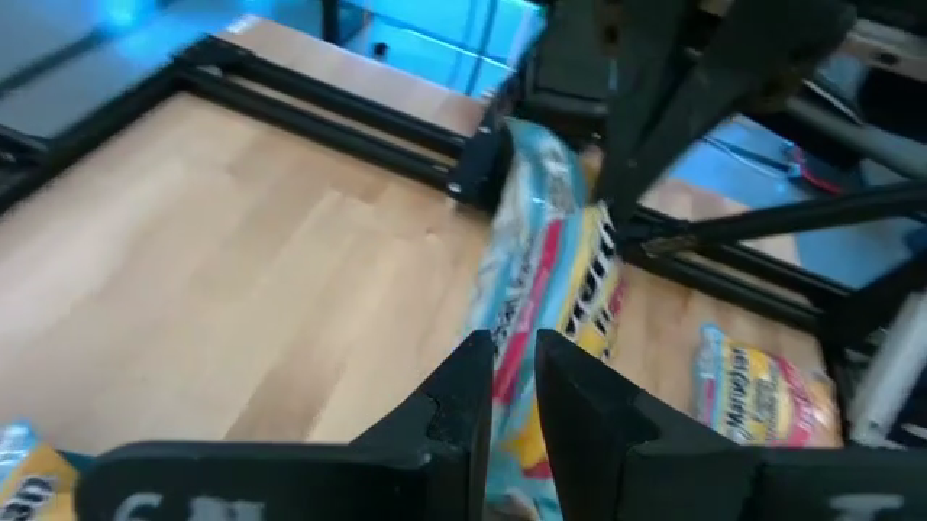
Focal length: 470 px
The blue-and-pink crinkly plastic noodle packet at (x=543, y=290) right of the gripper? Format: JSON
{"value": true}

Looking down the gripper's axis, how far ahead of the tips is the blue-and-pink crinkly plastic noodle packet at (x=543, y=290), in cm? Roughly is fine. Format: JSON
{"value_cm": 3}

